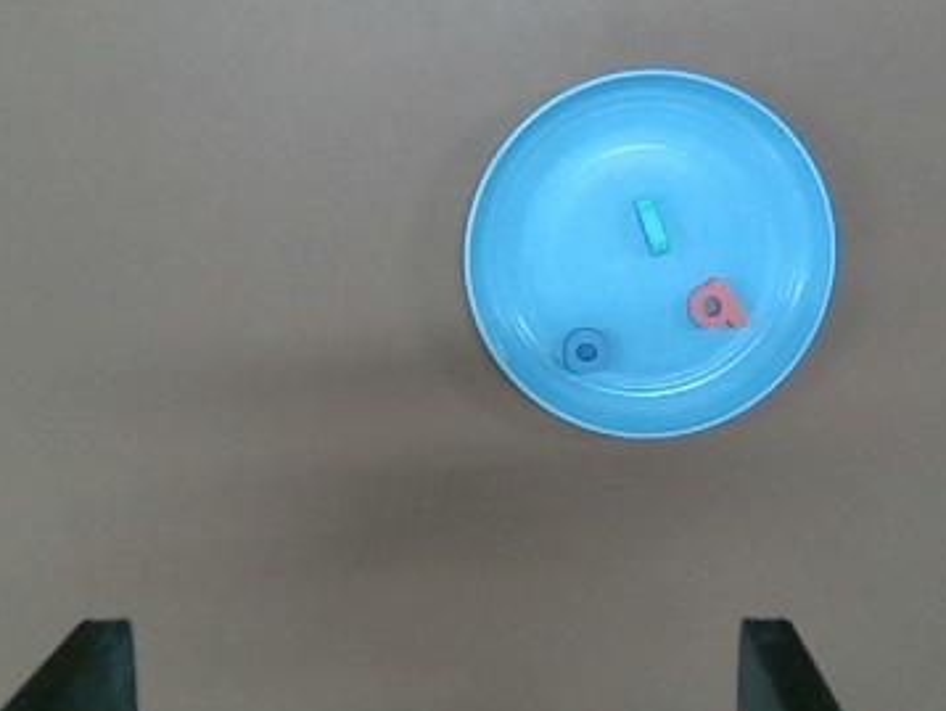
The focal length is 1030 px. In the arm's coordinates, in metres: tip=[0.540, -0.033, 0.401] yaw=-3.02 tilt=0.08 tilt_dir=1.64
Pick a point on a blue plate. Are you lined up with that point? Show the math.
Blue plate: at (651, 241)
Spot straight below the gripper: (488, 251)
Error right in the image ≈ 0.088 m
Error up in the image ≈ 0.003 m
Image right, in the arm's axes = (cos(yaw), sin(yaw)) = (cos(-3.02), sin(-3.02)) = (-0.993, -0.121)
Image up, in the arm's axes = (-sin(yaw), cos(yaw)) = (0.121, -0.993)
Move = error right × image right + error up × image up = 0.088 × (-0.993, -0.121) + 0.003 × (0.121, -0.993) = (-0.087, -0.014) m
New position = tip + move = (0.540, -0.033) + (-0.087, -0.014) = (0.453, -0.047) m
Length of the move = √((-0.087)² + (-0.014)²) = 0.088 m
Lined up (within 0.02 m)? 0.088 ≥ 0.02, so no
